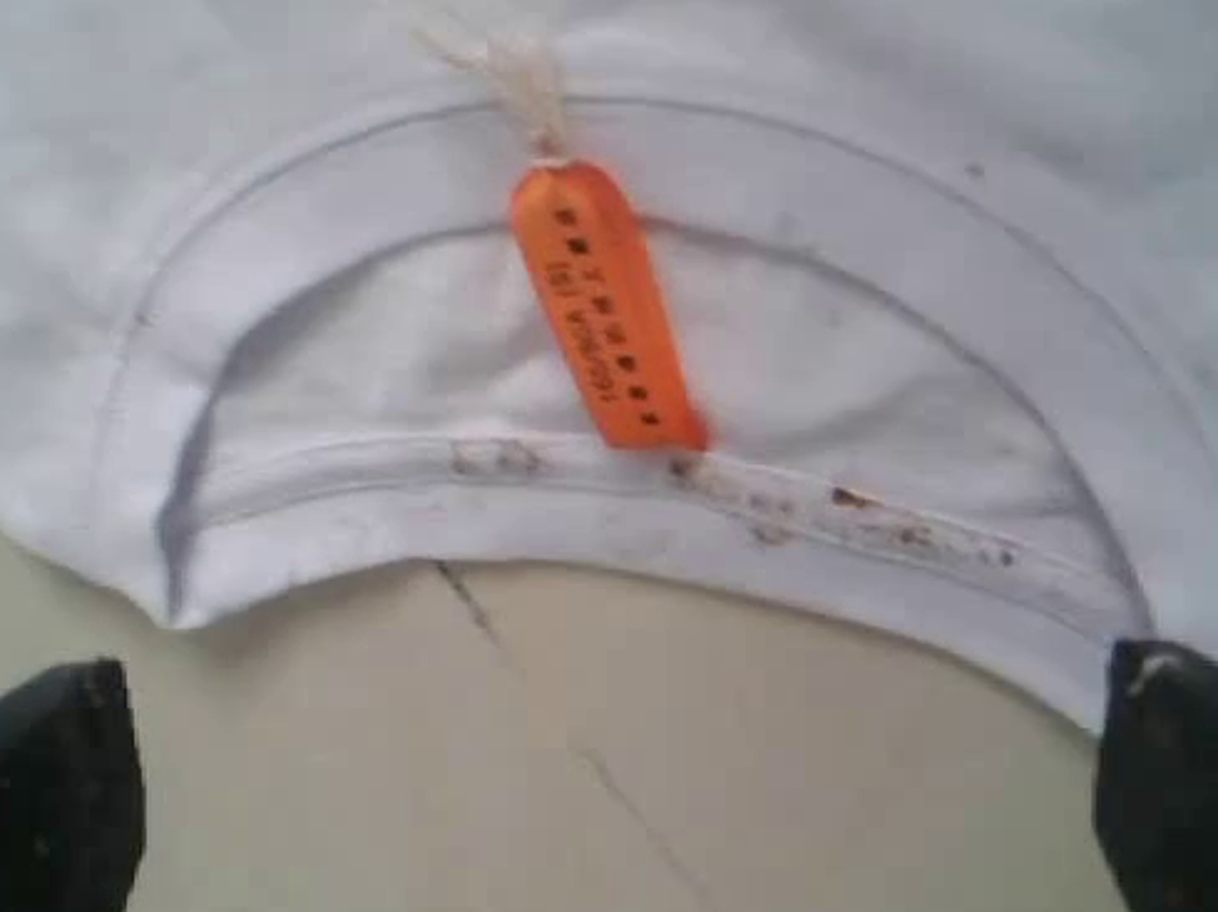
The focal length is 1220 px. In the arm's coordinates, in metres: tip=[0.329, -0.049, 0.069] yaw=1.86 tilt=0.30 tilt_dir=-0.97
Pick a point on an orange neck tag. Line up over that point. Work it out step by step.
Orange neck tag: at (587, 257)
Where the gripper would land: (768, 387)
Error right in the image ≈ -0.027 m
Error up in the image ≈ 0.023 m
Image right, in the arm's axes = (cos(yaw), sin(yaw)) = (cos(1.86), sin(1.86)) = (-0.285, 0.958)
Image up, in the arm's axes = (-sin(yaw), cos(yaw)) = (-0.958, -0.285)
Move = error right × image right + error up × image up = -0.027 × (-0.285, 0.958) + 0.023 × (-0.958, -0.285) = (-0.014, -0.032) m
New position = tip + move = (0.329, -0.049) + (-0.014, -0.032) = (0.315, -0.081) m
Length of the move = √((-0.014)² + (-0.032)²) = 0.035 m
Lined up before moving (within 0.02 m)? 0.035 ≥ 0.02, so no
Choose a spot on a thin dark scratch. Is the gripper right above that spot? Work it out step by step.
Thin dark scratch: at (592, 761)
Where the gripper would land: (768, 387)
Error right in the image ≈ -0.029 m
Error up in the image ≈ -0.084 m
Image right, in the arm's axes = (cos(yaw), sin(yaw)) = (cos(1.86), sin(1.86)) = (-0.285, 0.958)
Image up, in the arm's axes = (-sin(yaw), cos(yaw)) = (-0.958, -0.285)
Move = error right × image right + error up × image up = -0.029 × (-0.285, 0.958) + (-0.084) × (-0.958, -0.285) = (0.089, -0.004) m
New position = tip + move = (0.329, -0.049) + (0.089, -0.004) = (0.418, -0.053) m
Length of the move = √(0.089² + (-0.004)²) = 0.089 m
Lined up (within 0.02 m)? 0.089 ≥ 0.02, so no
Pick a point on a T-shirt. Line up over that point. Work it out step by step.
T-shirt: at (1007, 170)
Where the gripper would land: (768, 387)
Error right in the image ≈ 0.031 m
Error up in the image ≈ 0.038 m
Image right, in the arm's axes = (cos(yaw), sin(yaw)) = (cos(1.86), sin(1.86)) = (-0.285, 0.958)
Image up, in the arm's axes = (-sin(yaw), cos(yaw)) = (-0.958, -0.285)
Move = error right × image right + error up × image up = 0.031 × (-0.285, 0.958) + 0.038 × (-0.958, -0.285) = (-0.045, 0.019) m
New position = tip + move = (0.329, -0.049) + (-0.045, 0.019) = (0.284, -0.030) m
Length of the move = √((-0.045)² + 0.019²) = 0.049 m
Lined up before moving (within 0.02 m)? 0.049 ≥ 0.02, so no
